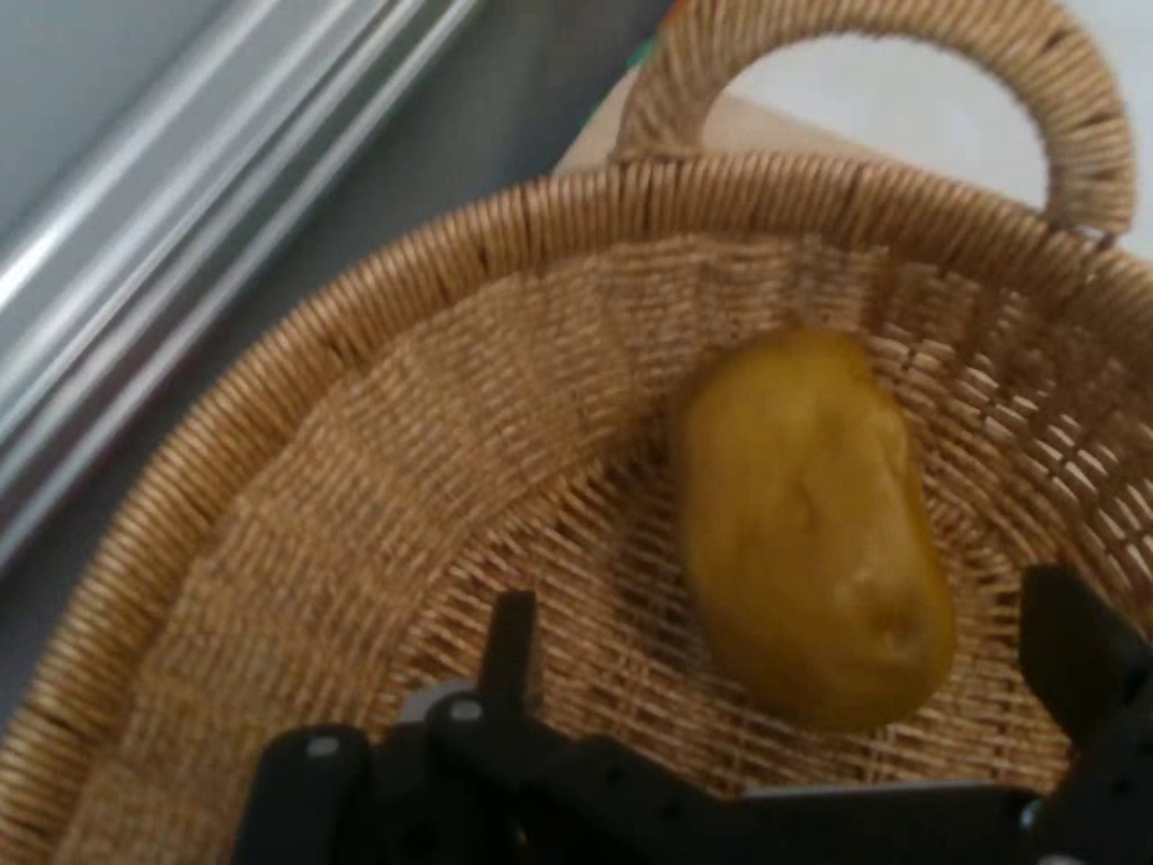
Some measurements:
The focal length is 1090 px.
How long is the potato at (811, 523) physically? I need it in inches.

approx. 3.6 inches

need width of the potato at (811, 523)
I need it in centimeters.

approx. 5.4 centimeters

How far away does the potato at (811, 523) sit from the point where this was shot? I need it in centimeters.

approx. 23.5 centimeters

